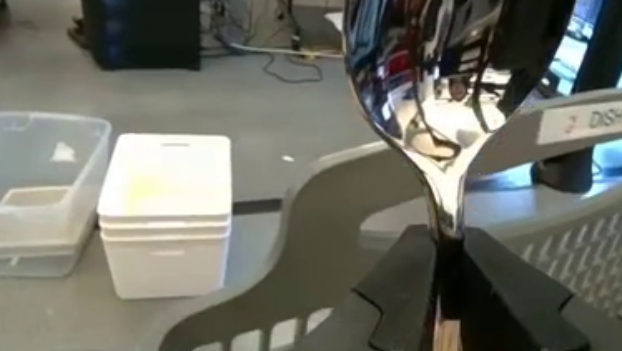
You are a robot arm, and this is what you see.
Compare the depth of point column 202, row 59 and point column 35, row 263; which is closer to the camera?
point column 35, row 263
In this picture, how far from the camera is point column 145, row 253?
1.4 metres
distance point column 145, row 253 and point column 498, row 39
1.4 metres
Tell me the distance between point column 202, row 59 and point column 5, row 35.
0.9 metres
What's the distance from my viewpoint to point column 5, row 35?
2.8 metres
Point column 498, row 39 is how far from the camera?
0.1 metres
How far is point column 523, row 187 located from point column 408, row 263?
2.2 metres
